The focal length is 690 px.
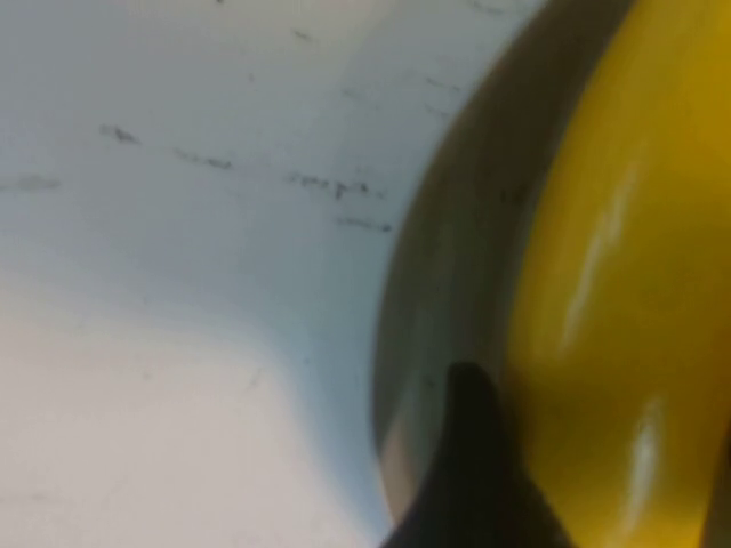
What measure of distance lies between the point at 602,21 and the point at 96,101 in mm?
94

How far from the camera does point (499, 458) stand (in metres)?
0.083

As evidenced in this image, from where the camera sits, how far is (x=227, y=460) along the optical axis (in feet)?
0.494

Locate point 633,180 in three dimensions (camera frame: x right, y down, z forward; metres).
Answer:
(0.039, -0.015, 0.100)

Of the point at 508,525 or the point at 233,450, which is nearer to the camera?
the point at 508,525

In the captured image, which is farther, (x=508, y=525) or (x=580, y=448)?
(x=580, y=448)

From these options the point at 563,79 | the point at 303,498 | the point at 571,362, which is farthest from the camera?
the point at 303,498

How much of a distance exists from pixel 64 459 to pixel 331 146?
86 mm

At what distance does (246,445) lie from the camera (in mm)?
149

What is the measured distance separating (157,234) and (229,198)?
1.6cm

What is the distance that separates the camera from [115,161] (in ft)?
0.431

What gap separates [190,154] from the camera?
0.433ft

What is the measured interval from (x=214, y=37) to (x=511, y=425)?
88mm

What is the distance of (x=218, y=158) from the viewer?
132 mm

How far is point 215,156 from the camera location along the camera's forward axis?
0.132m

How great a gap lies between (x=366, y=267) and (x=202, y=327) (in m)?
0.035

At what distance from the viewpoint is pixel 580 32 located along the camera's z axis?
129 millimetres

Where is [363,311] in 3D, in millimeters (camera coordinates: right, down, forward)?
(0, 5, 141)

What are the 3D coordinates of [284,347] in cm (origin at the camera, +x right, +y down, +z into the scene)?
(-1.6, 1.2, 14.3)

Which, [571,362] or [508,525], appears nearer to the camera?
[508,525]

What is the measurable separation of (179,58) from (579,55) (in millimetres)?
74

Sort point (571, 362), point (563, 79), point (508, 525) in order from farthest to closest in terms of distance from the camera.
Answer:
point (563, 79)
point (571, 362)
point (508, 525)

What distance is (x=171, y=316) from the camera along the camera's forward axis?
13.9 centimetres
